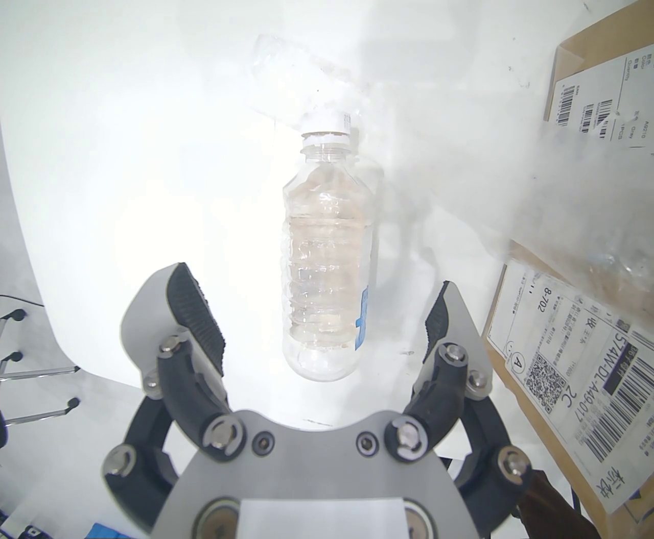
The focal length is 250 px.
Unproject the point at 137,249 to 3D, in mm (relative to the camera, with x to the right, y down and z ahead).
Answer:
(-179, -21, 234)

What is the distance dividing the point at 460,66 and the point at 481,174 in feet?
0.238

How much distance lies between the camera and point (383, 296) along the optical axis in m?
0.218

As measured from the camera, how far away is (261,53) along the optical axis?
0.529ft

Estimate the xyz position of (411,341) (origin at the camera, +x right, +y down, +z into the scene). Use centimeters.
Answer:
(8.8, 6.7, 23.2)

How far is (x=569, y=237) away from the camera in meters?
0.137

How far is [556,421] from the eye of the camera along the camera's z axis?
0.127 m

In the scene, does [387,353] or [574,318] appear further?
[387,353]

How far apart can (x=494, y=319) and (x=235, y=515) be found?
225 mm

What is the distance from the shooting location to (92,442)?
1478 mm

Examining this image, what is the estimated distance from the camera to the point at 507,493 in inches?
2.21

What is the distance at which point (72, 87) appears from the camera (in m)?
0.181

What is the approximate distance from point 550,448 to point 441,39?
10.27 inches

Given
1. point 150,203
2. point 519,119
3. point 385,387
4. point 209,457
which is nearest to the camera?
point 209,457

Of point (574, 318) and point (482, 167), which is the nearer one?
point (574, 318)

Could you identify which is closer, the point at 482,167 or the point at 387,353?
the point at 482,167

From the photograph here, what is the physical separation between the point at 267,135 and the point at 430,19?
13.0cm

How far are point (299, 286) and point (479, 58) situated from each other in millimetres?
190

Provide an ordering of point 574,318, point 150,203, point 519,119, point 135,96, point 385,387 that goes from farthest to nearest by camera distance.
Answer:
point 385,387, point 150,203, point 135,96, point 519,119, point 574,318

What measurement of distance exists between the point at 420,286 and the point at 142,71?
0.280m

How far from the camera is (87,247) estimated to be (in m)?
0.241

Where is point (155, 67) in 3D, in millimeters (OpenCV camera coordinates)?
(-123, -153, 171)

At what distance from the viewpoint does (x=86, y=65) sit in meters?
0.174
